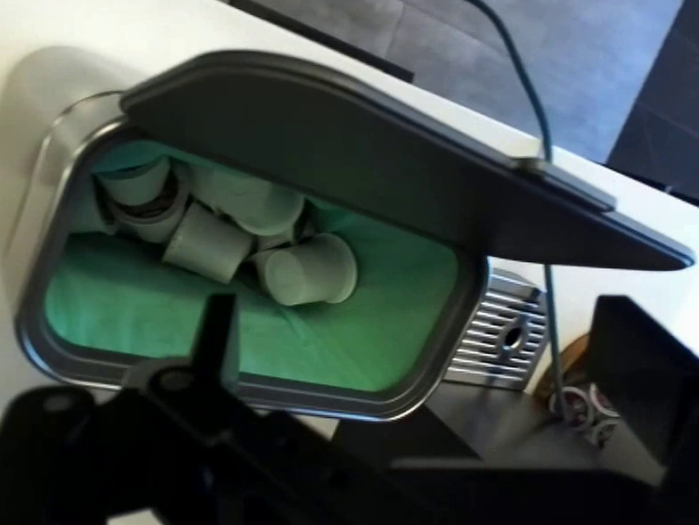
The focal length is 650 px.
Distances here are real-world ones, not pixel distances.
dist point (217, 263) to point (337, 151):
8.4 in
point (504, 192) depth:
8.8 in
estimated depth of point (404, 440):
23.5 in
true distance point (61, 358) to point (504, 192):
7.3 in
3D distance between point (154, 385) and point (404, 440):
20.2 in
